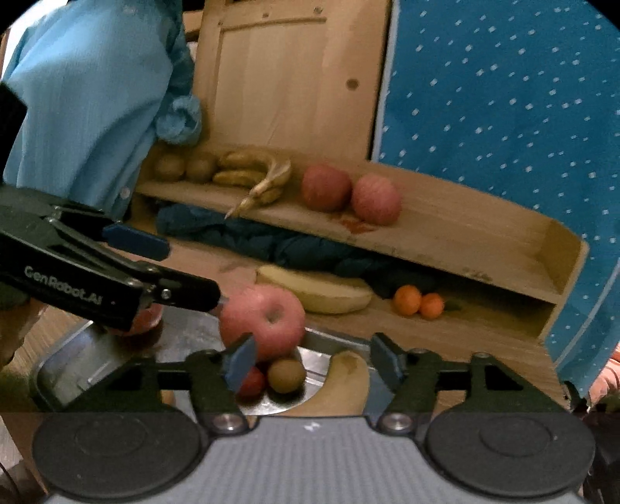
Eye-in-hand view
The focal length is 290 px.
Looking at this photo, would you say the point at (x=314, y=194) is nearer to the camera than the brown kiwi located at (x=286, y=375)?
nope
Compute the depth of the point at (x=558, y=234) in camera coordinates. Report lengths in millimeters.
273 millimeters
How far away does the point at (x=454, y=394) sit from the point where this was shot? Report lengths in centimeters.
20.5 centimeters
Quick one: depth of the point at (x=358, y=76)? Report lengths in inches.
13.1 inches
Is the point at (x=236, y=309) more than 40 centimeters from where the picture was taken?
nope
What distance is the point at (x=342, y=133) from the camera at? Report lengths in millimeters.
379 millimeters
